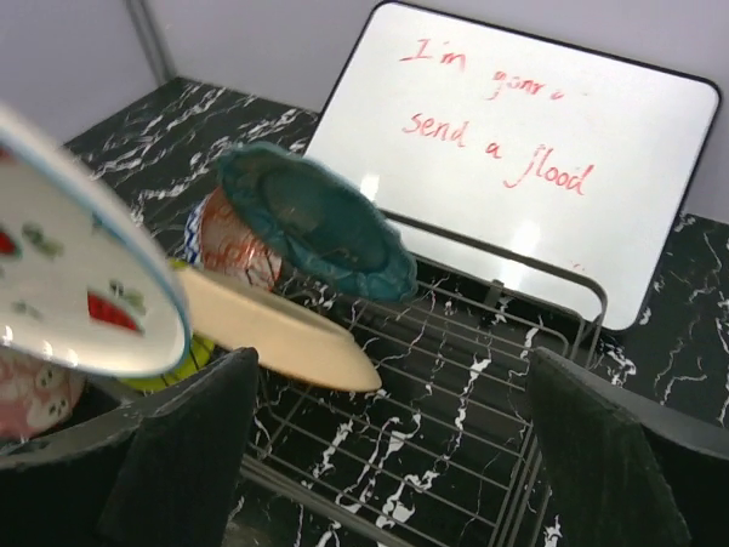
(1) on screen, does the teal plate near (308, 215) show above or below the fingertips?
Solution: In the picture, the teal plate near (308, 215) is above the fingertips.
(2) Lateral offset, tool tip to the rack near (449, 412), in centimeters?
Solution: Should be 5.4 cm to the right.
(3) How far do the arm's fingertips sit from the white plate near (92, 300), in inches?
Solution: roughly 6.8 in
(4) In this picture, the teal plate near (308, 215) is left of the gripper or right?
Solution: Left.
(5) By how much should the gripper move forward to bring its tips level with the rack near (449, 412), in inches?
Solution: Roughly 4.6 in.
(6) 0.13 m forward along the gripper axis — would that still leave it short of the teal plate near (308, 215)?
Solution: yes
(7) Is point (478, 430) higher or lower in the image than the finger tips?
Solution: Point (478, 430) is lower in the image.
